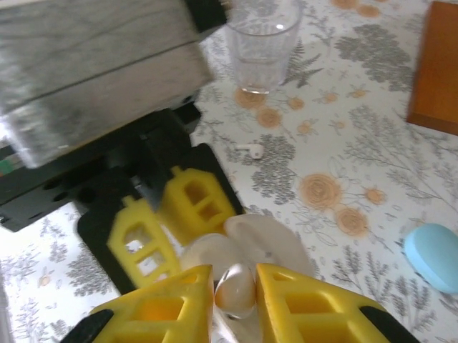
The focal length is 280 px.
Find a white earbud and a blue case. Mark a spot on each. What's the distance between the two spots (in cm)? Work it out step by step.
White earbud: pixel (256, 149), depth ≈ 30.5 cm
Blue case: pixel (431, 244), depth ≈ 22.9 cm
Difference in the image plane ≈ 16.3 cm
Depth difference = 30.5 - 22.9 = 7.6 cm
Straight-line distance = sqrt(difference in the image plane^2 + depth difference^2) = sqrt(16.3^2 + 7.6^2) = 18.0 cm
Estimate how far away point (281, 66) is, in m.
0.32
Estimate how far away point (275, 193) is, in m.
0.29
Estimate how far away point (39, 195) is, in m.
0.10
